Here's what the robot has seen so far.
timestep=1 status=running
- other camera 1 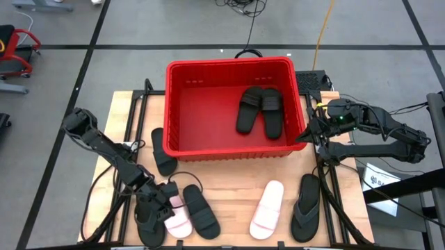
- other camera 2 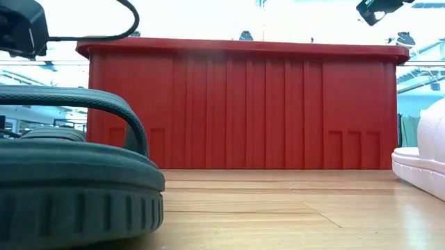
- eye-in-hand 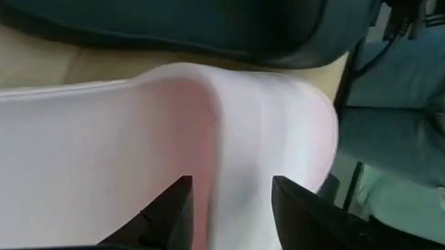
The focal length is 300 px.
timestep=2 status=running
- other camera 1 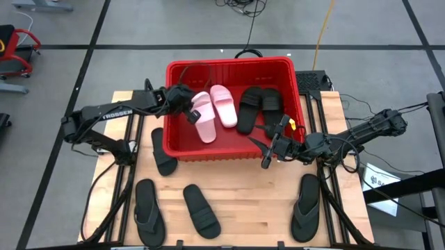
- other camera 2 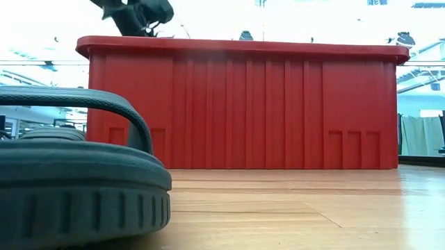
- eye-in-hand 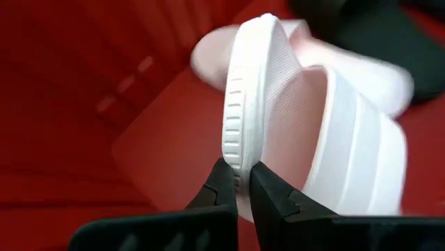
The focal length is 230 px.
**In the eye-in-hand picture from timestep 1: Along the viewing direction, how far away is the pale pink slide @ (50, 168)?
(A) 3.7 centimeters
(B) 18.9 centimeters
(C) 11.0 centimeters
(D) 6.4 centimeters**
C

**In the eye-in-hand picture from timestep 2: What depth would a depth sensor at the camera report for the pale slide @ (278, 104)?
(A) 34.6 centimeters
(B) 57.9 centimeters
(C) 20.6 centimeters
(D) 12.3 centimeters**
D

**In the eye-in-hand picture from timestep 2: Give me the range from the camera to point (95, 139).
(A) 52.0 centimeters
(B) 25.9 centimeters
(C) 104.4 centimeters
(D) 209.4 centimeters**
B

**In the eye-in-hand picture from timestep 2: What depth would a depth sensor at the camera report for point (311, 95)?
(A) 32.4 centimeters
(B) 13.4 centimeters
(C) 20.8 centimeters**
B

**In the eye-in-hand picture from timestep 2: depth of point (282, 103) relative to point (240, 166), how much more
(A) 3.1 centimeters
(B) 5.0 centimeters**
A

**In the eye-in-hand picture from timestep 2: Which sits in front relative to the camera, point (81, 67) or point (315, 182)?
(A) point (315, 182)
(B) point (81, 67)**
A

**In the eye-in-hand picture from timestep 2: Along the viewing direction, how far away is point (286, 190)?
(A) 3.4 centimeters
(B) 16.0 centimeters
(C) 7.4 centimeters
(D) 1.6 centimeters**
C

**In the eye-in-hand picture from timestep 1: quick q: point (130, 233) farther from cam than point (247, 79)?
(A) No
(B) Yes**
A

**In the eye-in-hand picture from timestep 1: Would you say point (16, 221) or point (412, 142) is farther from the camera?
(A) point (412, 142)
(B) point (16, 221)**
A

